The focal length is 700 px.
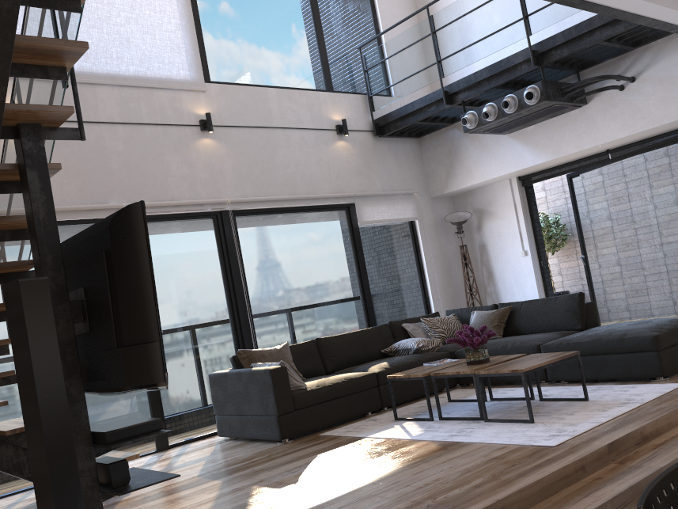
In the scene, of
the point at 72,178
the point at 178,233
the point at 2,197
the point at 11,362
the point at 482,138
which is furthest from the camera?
the point at 482,138

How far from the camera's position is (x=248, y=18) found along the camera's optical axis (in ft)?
24.2

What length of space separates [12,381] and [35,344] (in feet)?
8.89

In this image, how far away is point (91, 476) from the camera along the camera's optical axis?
120 inches

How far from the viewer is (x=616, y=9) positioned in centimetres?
498

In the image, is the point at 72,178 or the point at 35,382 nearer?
the point at 35,382

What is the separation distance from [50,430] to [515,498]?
80.5 inches

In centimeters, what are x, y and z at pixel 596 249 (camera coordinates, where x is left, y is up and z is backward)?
(-305, 6, -828)

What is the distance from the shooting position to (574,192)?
8.50 m

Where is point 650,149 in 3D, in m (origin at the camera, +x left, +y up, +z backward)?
(-3.08, 1.04, -6.95)

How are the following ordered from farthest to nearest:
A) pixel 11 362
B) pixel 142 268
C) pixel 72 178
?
pixel 72 178
pixel 11 362
pixel 142 268

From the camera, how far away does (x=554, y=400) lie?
503 cm

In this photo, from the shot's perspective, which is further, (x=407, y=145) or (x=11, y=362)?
(x=407, y=145)

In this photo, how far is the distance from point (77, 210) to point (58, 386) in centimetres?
404

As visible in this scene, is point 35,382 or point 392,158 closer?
point 35,382

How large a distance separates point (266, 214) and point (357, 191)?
4.10 feet

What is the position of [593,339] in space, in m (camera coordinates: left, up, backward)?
(-2.00, -0.67, -5.49)

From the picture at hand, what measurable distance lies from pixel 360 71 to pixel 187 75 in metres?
2.36

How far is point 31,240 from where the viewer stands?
10.3 ft

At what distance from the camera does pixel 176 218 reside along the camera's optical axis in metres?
6.45

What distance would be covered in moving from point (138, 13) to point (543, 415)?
493cm

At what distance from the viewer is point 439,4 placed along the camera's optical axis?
28.6ft

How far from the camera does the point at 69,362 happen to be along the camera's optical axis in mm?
3079
